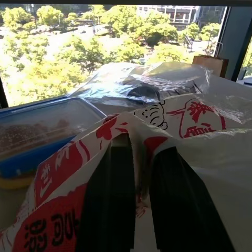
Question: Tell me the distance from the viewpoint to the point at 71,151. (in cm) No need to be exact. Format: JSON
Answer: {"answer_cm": 14}

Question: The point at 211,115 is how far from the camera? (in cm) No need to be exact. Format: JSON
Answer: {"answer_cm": 13}

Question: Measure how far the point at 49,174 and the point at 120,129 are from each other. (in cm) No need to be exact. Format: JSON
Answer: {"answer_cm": 8}

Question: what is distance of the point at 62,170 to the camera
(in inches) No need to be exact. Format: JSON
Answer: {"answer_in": 5}

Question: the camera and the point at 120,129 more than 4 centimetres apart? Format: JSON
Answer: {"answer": true}

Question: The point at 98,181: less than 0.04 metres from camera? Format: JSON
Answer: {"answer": false}

